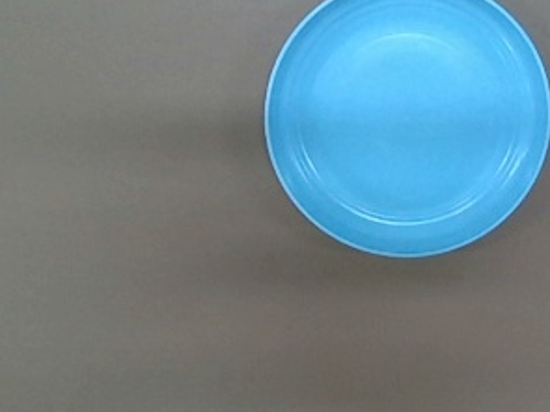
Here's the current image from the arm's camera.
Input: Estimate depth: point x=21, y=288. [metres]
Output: Around 0.590 m.
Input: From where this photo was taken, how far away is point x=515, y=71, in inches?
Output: Estimated at 18.9 in.
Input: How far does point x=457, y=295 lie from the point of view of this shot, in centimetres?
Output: Point x=457, y=295 sits about 54.8 cm away.
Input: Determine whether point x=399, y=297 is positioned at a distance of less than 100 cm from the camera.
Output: Yes
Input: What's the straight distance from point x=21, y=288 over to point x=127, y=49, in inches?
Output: approx 8.2 in
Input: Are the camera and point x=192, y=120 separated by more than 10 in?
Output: Yes
